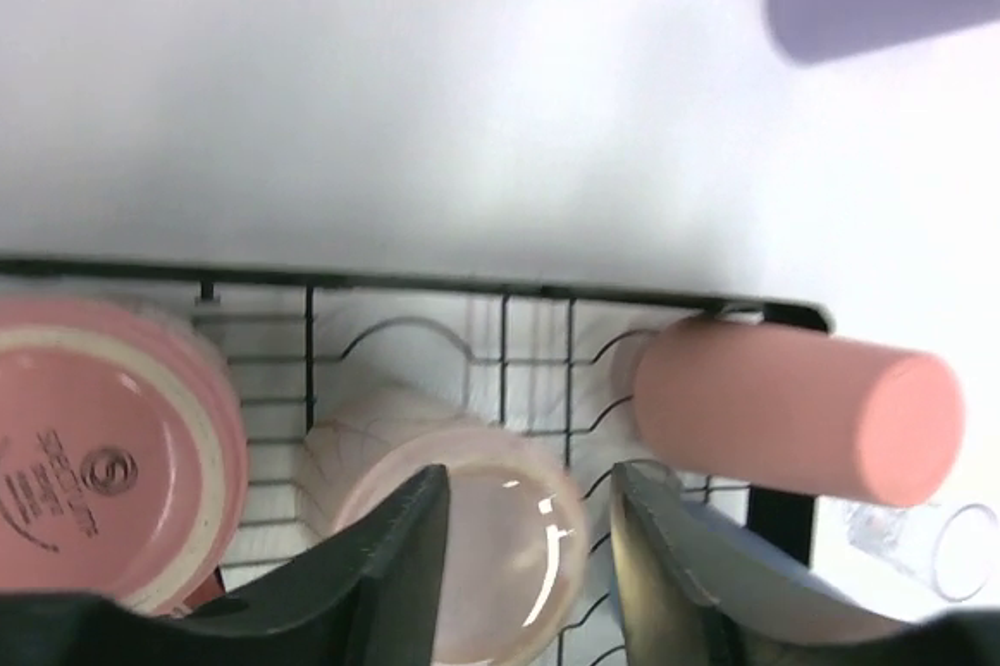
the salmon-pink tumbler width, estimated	68 millimetres
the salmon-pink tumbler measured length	144 millimetres
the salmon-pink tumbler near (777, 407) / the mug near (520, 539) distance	130 millimetres
